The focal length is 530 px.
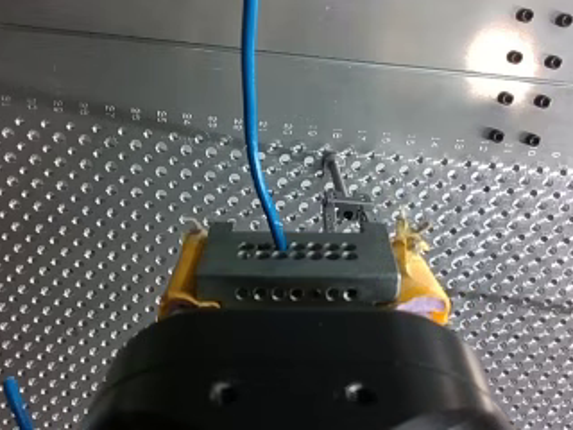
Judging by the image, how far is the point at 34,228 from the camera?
0.458 metres

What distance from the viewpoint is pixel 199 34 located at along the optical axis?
403mm

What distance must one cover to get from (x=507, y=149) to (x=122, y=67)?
1.022ft

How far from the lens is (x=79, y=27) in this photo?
40.1 centimetres

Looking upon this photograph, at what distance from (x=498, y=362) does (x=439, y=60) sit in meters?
0.293

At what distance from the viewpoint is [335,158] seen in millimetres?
435

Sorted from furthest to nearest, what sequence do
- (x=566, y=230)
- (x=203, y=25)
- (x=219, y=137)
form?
(x=566, y=230) > (x=219, y=137) > (x=203, y=25)

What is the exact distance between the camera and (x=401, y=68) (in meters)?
0.414

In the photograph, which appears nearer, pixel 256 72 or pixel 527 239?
pixel 256 72

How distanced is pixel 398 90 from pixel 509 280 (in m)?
0.202

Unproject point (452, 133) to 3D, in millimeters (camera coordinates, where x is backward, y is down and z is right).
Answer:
(-432, -66, 134)

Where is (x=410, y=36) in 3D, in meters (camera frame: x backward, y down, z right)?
(-0.405, -0.134, 0.094)

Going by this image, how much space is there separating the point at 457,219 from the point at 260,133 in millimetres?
184

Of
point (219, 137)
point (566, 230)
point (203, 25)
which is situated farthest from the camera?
point (566, 230)

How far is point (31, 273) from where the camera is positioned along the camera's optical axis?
473 mm

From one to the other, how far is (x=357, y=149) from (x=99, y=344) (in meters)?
0.296

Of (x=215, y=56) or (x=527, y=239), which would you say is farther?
(x=527, y=239)

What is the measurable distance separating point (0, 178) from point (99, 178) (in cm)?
7.9

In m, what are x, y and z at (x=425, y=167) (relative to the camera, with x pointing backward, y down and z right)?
(-0.442, -0.039, 0.115)

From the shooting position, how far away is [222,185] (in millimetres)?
448

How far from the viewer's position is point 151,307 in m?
0.490

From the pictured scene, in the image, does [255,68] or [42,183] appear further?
[42,183]

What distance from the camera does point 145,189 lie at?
0.447 metres
